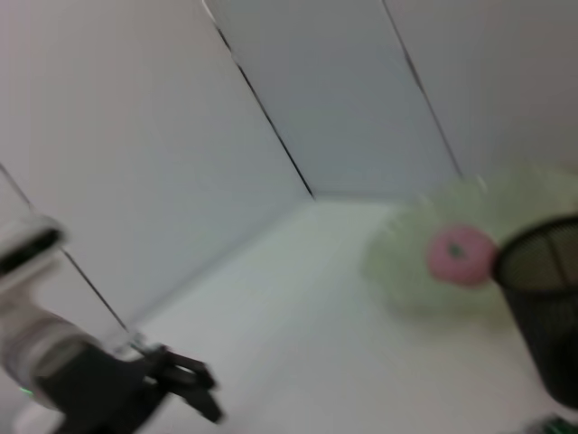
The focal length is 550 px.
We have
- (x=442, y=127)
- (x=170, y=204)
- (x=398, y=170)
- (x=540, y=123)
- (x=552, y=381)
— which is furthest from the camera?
(x=170, y=204)

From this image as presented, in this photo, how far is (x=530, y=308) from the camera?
1.060 ft

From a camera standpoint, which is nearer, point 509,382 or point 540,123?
point 509,382

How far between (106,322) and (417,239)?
1.806 feet

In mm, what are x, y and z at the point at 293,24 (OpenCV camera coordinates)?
(-2, -261, 742)

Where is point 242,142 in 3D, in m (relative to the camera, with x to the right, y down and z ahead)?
(-0.092, -0.134, 0.961)

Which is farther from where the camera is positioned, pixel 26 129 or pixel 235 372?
pixel 26 129

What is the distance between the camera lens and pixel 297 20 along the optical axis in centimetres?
72.7

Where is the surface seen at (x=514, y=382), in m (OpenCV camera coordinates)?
(0.156, 0.117, 0.393)

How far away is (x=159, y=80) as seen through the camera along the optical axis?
88.4 cm

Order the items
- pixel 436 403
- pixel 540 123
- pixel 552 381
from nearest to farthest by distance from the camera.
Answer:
pixel 552 381 < pixel 436 403 < pixel 540 123

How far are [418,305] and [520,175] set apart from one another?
0.180 m

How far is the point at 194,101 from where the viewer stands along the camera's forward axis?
3.000ft

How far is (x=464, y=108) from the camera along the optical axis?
59.3 cm

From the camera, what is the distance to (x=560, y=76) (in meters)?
0.482

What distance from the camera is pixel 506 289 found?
330 mm

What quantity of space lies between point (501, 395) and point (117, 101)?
70.3cm

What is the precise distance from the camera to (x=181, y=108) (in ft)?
2.971

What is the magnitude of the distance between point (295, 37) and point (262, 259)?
13.17 inches

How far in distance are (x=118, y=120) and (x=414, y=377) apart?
0.626m

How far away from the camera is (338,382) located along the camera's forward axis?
493mm

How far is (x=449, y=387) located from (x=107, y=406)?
0.255 metres

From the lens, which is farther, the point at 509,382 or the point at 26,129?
the point at 26,129
